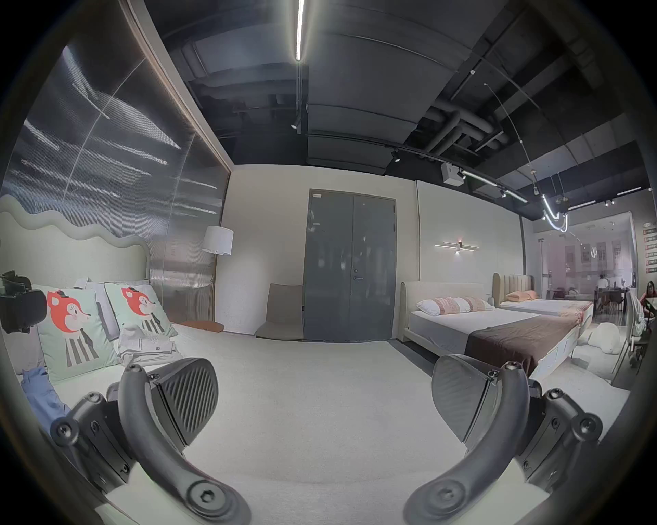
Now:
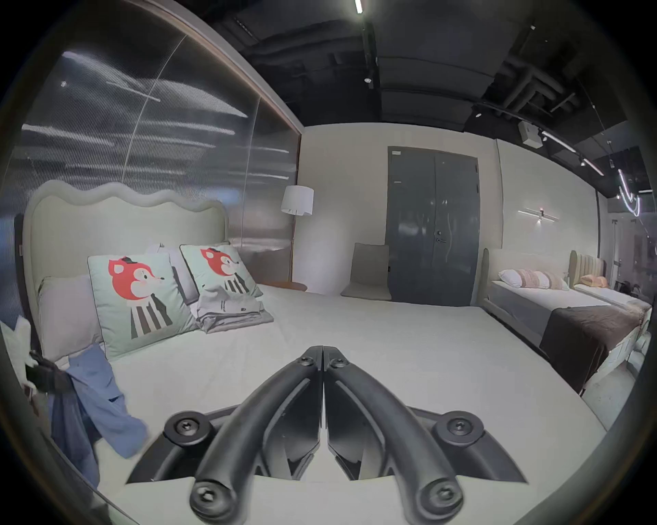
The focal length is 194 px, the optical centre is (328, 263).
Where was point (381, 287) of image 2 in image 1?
[295, 326]
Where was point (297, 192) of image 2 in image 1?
[217, 233]
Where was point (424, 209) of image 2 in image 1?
[341, 249]
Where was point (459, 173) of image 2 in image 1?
[377, 213]
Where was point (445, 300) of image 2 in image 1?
[366, 333]
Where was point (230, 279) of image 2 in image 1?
[147, 319]
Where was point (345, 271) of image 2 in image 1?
[265, 310]
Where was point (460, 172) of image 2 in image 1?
[377, 213]
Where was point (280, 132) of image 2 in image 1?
[210, 168]
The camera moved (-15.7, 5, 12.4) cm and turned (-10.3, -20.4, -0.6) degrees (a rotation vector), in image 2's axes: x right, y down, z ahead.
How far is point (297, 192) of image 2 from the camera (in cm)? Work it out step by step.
In image 1: (217, 233)
Lens distortion: too large to triangulate
Estimated depth ≈ 204.9 cm
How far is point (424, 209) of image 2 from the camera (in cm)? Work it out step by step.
In image 1: (341, 249)
Lens distortion: too large to triangulate
Estimated depth ≈ 245.2 cm
